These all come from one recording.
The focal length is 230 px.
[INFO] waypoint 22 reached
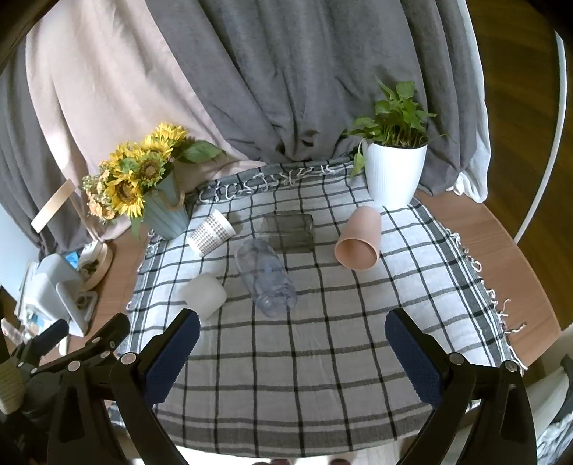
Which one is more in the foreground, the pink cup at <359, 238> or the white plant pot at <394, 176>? The pink cup
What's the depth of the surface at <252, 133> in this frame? 52.4 cm
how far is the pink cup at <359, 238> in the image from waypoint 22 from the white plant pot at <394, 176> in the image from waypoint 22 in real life 17.5 cm
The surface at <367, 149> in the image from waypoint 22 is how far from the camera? 40.6 cm
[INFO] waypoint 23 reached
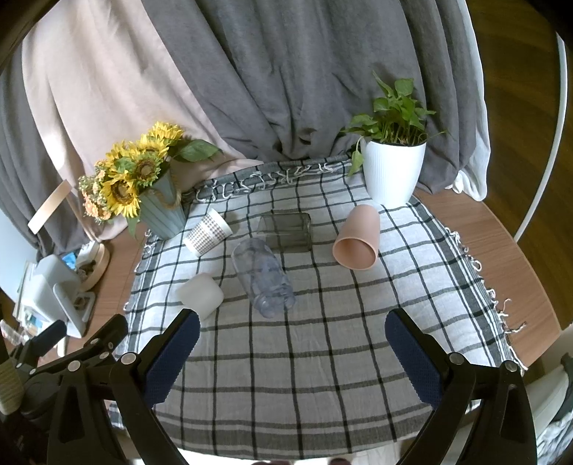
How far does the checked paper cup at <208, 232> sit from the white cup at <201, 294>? 15.1 cm
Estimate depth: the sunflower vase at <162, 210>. 47.6 cm
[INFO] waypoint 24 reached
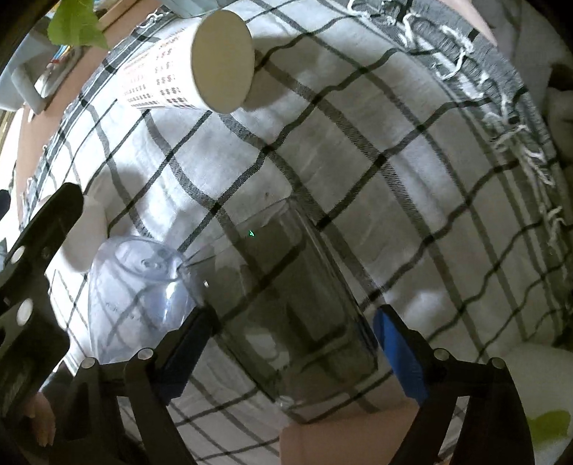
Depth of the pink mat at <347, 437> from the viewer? 10.1 cm
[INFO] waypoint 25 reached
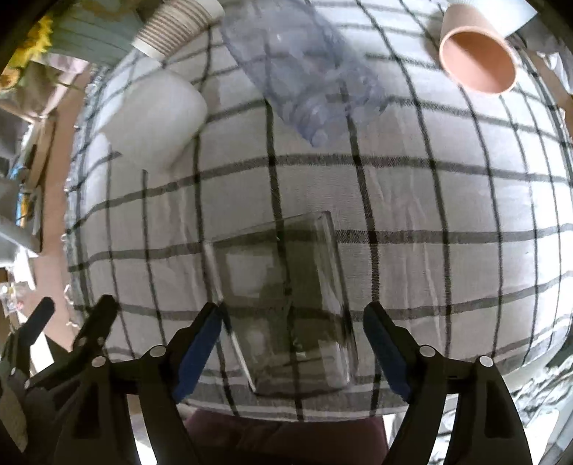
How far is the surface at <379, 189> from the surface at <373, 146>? 3.1 cm
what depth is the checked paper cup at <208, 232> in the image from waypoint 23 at 44.4 cm
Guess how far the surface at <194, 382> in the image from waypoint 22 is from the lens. 27.7 cm
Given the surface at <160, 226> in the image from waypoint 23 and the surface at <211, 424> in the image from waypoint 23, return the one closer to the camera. The surface at <211, 424> in the image from waypoint 23
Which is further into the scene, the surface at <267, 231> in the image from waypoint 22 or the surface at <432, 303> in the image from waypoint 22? The surface at <267, 231> in the image from waypoint 22
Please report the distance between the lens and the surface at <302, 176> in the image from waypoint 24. 13.9 cm
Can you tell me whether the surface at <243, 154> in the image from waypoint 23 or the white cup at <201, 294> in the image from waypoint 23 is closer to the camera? The white cup at <201, 294> in the image from waypoint 23
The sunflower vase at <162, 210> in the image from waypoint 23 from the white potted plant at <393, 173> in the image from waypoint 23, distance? 51.0 cm
